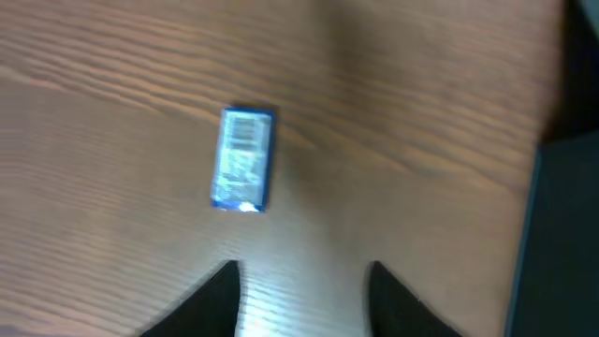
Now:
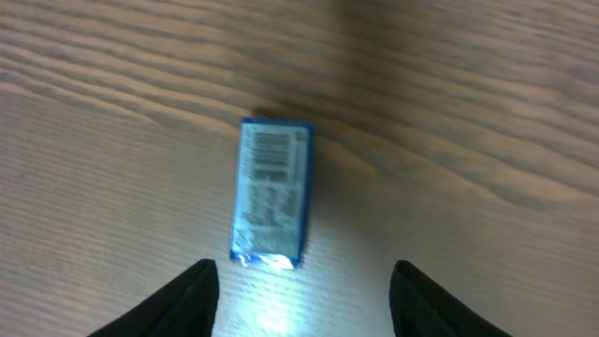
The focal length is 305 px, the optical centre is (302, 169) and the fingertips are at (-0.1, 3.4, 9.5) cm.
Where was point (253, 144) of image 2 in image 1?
[232, 125]
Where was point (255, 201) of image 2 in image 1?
[232, 165]
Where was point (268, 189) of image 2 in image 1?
[242, 156]
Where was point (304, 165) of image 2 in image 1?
[267, 140]
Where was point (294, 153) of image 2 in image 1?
[261, 132]
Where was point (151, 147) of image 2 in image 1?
[156, 130]
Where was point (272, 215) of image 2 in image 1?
[244, 175]
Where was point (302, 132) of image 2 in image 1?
[267, 118]
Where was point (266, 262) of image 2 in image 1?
[238, 208]
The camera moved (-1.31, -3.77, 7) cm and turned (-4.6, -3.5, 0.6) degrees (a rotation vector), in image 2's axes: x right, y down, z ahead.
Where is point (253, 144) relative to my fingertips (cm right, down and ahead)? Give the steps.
In image 1: (232, 125)
Lens distortion: small
With the camera's turn undone = (232, 125) rotated by (4.6, 3.5, -0.6) degrees = (250, 101)
Parallax in y = 101 - 144 = -43 px
Pixels from centre = 101 - 169 = -68 px
Depth = (focal length × move down - pixels from centre × move ahead) / parallax = (305 × (-3.77) - (-68) × 7) / (-43) = (-1149.85 - (-476)) / (-43) = -673.85 / (-43) = 15.7 cm
Right of the camera = (x - centre x) × depth / focal length = (253 - 302) × 15.7 / 305 = -2.5 cm
Down from the camera = (y - centre y) × depth / focal length = (144 - 169) × 15.7 / 305 = -1.3 cm
From the fingertips = (right, down, depth) - fingertips = (-2.5, -1.3, 15.7) - (-0.1, 3.4, 9.5) = (-2.4, -4.7, 6.2) cm
Between the fingers? no
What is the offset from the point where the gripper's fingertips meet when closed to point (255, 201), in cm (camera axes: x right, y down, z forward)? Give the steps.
In image 1: (232, 165)
Lens distortion: small
With the camera's turn undone = (232, 165) rotated by (4.6, 3.5, -0.6) degrees = (251, 141)
Parallax in y = 141 - 201 = -60 px
Pixels from centre = 141 - 169 = -28 px
Depth = (focal length × move down - pixels from centre × move ahead) / parallax = (305 × (-3.77) - (-28) × 7) / (-60) = (-1149.85 - (-196)) / (-60) = -953.85 / (-60) = 15.9 cm
Right of the camera = (x - centre x) × depth / focal length = (255 - 302) × 15.9 / 305 = -2.5 cm
Down from the camera = (y - centre y) × depth / focal length = (201 - 169) × 15.9 / 305 = 1.7 cm
From the fingertips = (right, down, depth) - fingertips = (-2.5, 1.7, 15.9) - (-0.1, 3.4, 9.5) = (-2.4, -1.7, 6.4) cm
Between the fingers? no
